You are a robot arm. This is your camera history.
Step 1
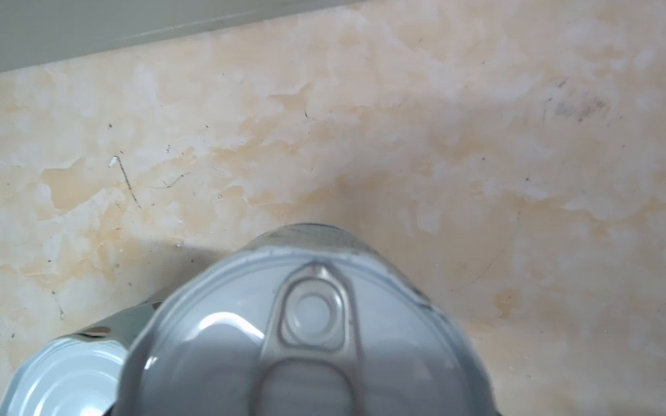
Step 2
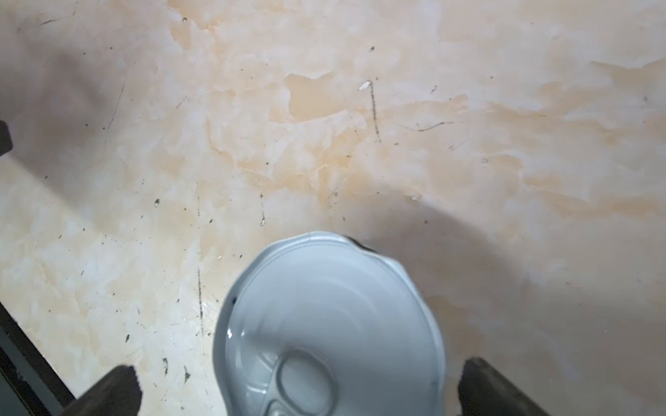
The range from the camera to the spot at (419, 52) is 18.2 centimetres.
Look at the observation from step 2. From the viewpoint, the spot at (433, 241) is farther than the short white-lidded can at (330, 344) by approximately 5.7 centimetres.
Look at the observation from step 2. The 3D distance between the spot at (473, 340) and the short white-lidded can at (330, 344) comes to 7.9 centimetres.
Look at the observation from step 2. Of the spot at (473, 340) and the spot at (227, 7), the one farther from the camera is the spot at (227, 7).
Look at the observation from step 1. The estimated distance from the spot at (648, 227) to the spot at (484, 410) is 18.2 centimetres.
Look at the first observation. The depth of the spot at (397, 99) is 19.4 centimetres.
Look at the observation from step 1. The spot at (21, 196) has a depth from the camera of 18.9 centimetres.
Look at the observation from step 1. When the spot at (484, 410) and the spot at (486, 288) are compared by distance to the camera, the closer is the spot at (484, 410).
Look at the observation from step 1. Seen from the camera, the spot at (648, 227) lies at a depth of 19.3 centimetres.
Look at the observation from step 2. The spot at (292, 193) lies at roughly 18.5 centimetres from the camera.
